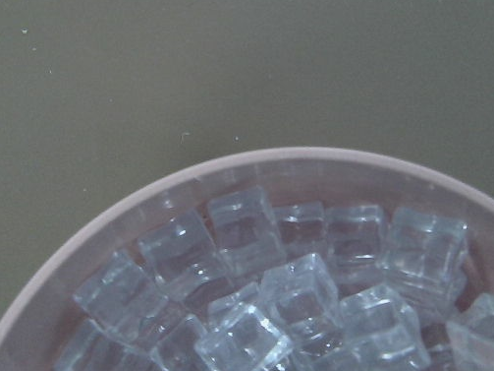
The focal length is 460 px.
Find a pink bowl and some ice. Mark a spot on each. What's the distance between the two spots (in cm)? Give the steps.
Pink bowl: at (41, 318), depth ≈ 14.0 cm
Ice: at (190, 271), depth ≈ 16.5 cm
Gap across the image ≈ 4.5 cm
Depth gap = 16.5 - 14.0 = 2.5 cm
Total distance = √(gap across the image² + depth gap²) = √(4.5² + 2.5²) = 5.1 cm
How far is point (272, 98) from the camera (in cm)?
22.8
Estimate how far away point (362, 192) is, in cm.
15.3
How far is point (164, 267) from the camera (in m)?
0.163
